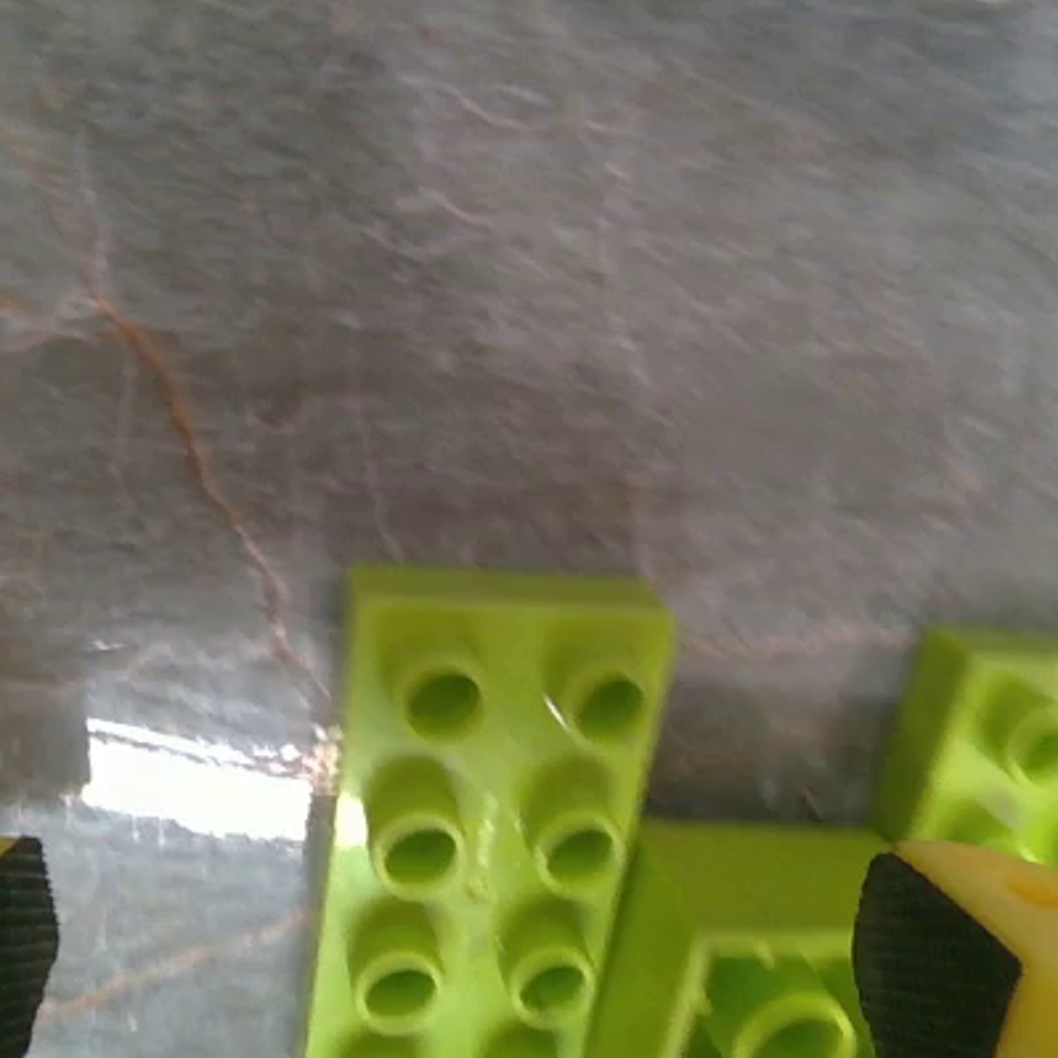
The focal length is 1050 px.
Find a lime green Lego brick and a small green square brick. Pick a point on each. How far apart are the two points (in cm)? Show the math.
Lime green Lego brick: pixel (499, 688), depth ≈ 10.0 cm
Small green square brick: pixel (730, 1032), depth ≈ 10.5 cm
Gap across the image ≈ 4.3 cm
Depth gap = 10.5 - 10.0 = 0.5 cm
Total distance = √(gap across the image² + depth gap²) = √(4.3² + 0.5²) = 4.3 cm
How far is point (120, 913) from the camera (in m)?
0.110
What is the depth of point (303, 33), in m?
0.088
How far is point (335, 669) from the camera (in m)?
0.107
